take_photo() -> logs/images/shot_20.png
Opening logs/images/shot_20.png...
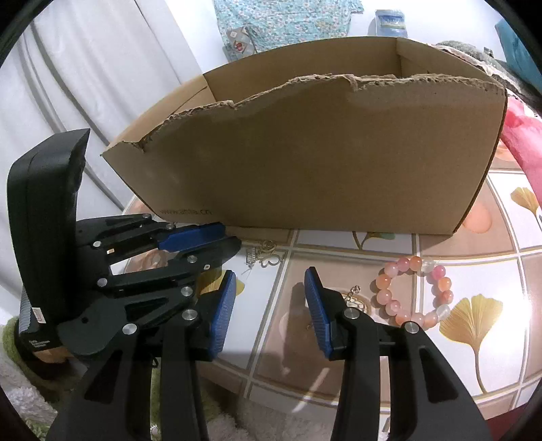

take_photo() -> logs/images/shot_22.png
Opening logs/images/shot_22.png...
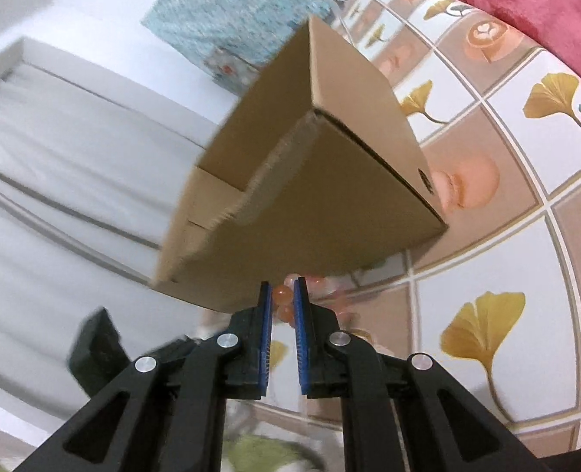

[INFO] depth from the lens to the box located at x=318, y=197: 11.9 cm
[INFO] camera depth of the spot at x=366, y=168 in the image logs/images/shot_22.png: 10.3 cm
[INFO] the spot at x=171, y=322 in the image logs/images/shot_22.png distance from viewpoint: 135.3 cm
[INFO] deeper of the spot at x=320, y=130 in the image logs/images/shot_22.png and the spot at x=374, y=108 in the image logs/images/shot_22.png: The spot at x=374, y=108 in the image logs/images/shot_22.png
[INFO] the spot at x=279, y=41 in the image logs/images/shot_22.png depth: 162.2 cm
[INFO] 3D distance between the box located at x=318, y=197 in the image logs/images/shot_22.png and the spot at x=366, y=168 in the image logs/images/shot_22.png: 2.6 cm
